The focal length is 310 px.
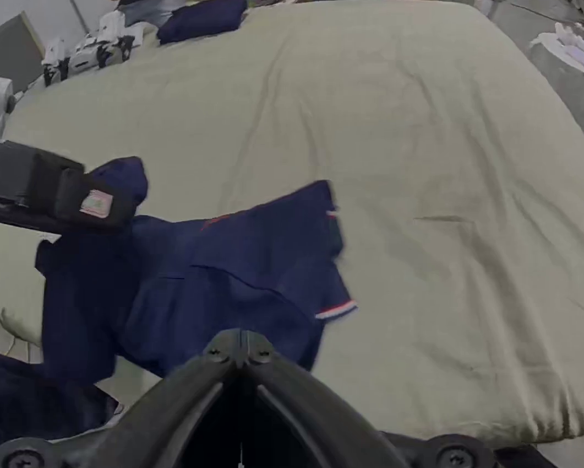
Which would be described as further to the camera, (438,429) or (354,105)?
(354,105)

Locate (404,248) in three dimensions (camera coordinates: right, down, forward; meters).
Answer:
(0.120, 0.017, 0.324)

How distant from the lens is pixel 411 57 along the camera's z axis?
55.7 cm

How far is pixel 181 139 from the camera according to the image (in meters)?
0.50

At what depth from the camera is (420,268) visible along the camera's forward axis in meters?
0.31

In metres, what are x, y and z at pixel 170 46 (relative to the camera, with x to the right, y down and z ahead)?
(-0.383, -0.616, 0.851)

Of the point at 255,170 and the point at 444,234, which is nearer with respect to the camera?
the point at 444,234

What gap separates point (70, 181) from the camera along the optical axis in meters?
0.16

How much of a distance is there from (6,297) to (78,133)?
0.44 metres

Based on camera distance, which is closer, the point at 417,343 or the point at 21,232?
the point at 417,343

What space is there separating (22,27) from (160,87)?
1273 mm

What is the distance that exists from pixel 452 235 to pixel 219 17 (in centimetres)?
92.7

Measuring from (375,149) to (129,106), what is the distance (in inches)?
22.63

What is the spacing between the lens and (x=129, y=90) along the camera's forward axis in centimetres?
69.2

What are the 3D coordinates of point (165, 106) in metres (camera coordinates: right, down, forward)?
(-0.261, -0.267, 0.584)

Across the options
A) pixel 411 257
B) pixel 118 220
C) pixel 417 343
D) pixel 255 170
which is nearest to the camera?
pixel 118 220

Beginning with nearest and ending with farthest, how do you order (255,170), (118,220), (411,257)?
(118,220), (411,257), (255,170)

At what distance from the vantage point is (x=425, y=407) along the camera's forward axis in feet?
0.77

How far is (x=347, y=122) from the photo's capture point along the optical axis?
454mm

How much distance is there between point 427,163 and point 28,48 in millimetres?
1853

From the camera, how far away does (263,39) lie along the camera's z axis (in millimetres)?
719

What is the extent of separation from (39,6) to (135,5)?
69.1 centimetres

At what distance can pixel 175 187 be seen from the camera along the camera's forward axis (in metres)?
0.43
